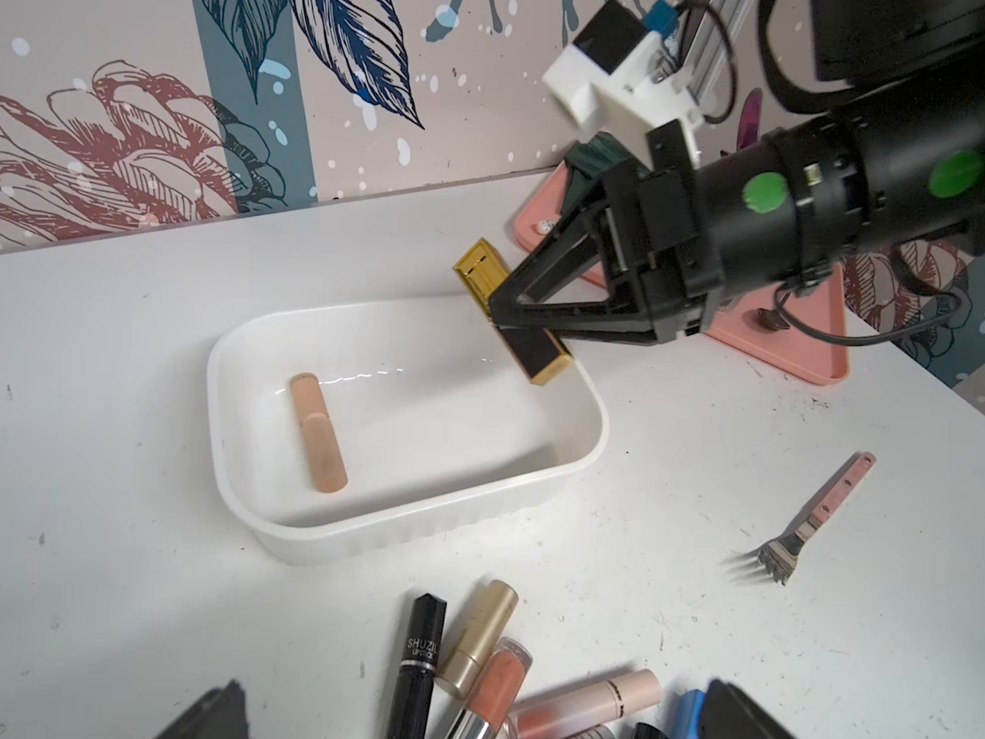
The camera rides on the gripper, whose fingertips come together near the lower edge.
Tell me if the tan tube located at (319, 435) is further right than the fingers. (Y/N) N
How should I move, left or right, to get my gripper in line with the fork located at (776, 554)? Hmm, right.
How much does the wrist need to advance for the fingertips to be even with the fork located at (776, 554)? Around 22.5 cm to go.
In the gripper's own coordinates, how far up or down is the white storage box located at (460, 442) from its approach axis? It's 9.3 cm down.
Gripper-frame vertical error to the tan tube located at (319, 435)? Move the gripper 7.0 cm down.
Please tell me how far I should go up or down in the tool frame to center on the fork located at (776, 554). It's 15.7 cm down in the gripper's frame.
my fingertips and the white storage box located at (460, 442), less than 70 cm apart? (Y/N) Y
